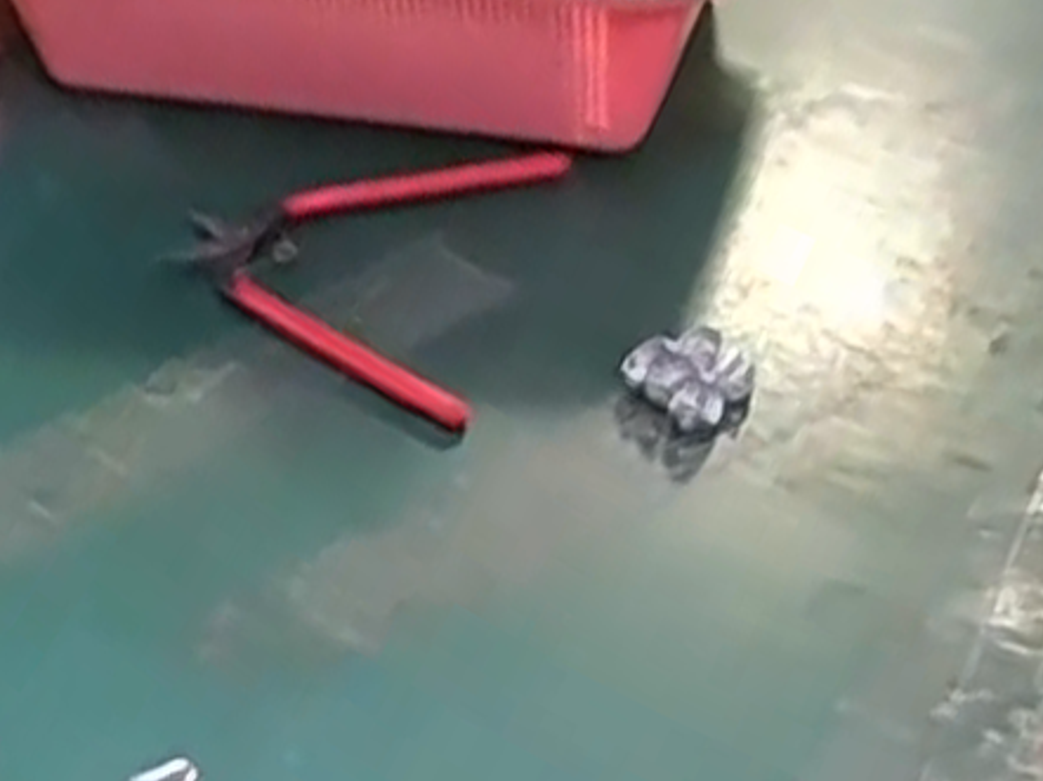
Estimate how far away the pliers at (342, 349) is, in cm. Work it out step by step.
Edge pixels: (171, 259), (569, 155)
Real size parallel to the image plane: about 13.9 cm
Size in the image = sqrt((569 - 171)^2 + (259 - 155)^2) = 411 px
Focal length: about 1700 px
Distance from the camera = focal length * real size / size in the image = 1700 * 13.9 / 411 = 57.5 cm
